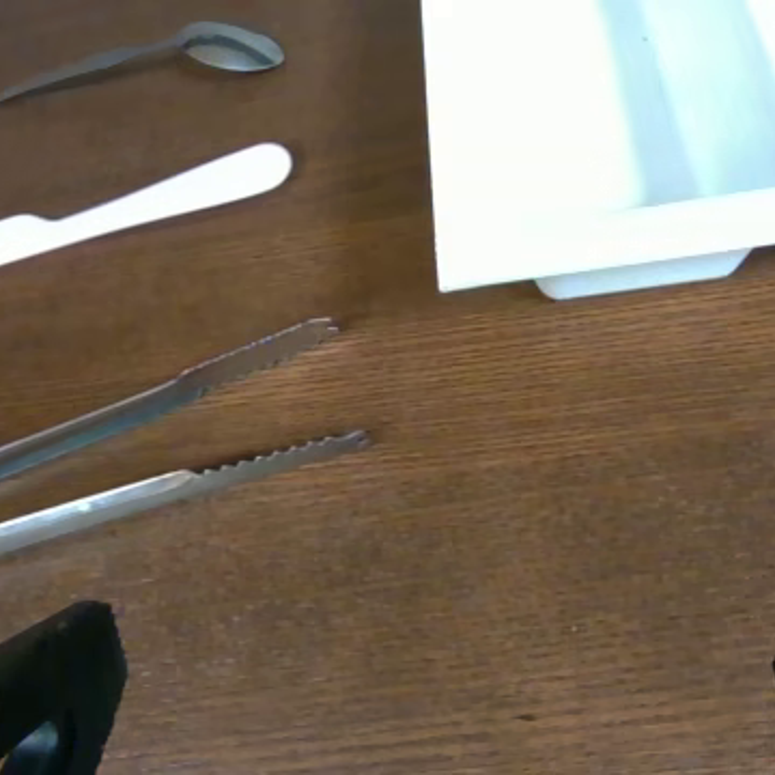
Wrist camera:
Input: Looking through the wrist camera, on which side of the gripper would you find the spoon at [233, 50]: right or left?
Output: Left
Input: Which of the image's two halves, right or left, should you print if you want the thin metal utensil at [177, 485] in the print?
Output: Left
Input: Would someone who claims the thin metal utensil at [177, 485] lies left of the image centre be mistaken?
Output: No
Input: With y measured downward from the top of the image, whose center has the higher y number, the white plastic knife at [248, 173] or the spoon at [233, 50]?
Output: The white plastic knife
